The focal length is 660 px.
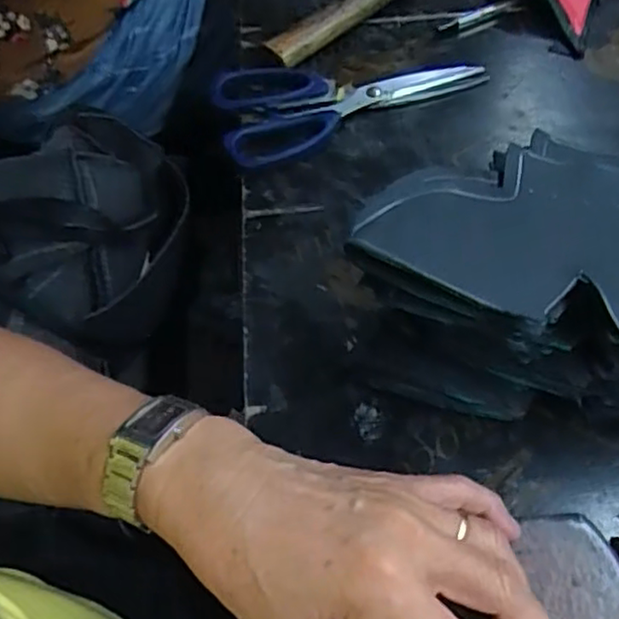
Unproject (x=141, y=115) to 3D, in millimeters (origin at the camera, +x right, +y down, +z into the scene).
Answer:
(-171, -200, 717)

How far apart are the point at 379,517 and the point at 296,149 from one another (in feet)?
0.904

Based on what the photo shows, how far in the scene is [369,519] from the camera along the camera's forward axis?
240 mm

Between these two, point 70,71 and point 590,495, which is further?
point 70,71

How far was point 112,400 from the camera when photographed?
307 mm

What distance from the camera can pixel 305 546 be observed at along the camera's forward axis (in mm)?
233

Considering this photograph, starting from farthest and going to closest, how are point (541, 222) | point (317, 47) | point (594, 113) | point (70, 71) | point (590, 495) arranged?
point (70, 71) > point (317, 47) > point (594, 113) > point (590, 495) > point (541, 222)

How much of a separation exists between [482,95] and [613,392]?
0.251m

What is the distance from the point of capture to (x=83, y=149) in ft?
1.792

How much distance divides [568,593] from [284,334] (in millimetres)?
196

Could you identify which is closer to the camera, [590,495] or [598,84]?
[590,495]

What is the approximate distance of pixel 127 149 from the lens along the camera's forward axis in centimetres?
58.2

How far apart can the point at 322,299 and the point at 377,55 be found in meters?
0.213

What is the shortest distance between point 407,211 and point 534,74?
0.247m

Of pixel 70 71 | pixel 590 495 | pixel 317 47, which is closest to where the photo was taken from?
pixel 590 495

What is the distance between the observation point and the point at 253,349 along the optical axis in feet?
1.238

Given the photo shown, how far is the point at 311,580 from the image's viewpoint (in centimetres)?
23.1

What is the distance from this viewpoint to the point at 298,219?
1.406ft

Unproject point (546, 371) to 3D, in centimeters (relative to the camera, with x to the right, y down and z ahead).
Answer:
(11.0, 2.9, 29.8)

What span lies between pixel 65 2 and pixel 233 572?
0.604 m

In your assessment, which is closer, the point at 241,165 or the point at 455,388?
the point at 455,388

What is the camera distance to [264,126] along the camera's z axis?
46.1 cm

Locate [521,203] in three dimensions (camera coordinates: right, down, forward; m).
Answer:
(0.093, -0.046, 0.283)
